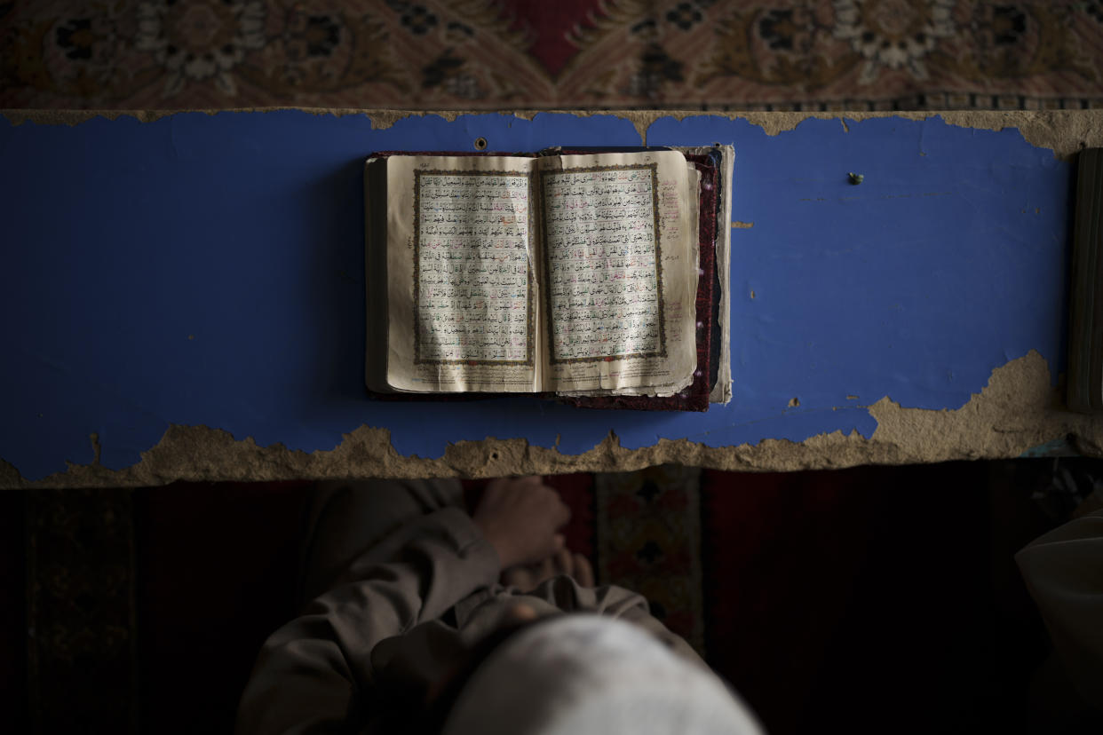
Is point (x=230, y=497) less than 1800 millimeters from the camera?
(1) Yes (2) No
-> 1
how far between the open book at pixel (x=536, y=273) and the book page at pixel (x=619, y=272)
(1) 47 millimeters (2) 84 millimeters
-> 2
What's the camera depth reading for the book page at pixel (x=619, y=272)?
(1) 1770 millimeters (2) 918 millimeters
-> 2
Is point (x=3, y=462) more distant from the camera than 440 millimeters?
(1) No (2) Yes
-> 2
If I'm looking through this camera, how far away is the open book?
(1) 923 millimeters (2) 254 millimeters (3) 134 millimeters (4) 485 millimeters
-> 1
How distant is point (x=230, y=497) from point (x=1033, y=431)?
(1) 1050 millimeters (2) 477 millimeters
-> 1
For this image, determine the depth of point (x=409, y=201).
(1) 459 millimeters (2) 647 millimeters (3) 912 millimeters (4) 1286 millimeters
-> 3
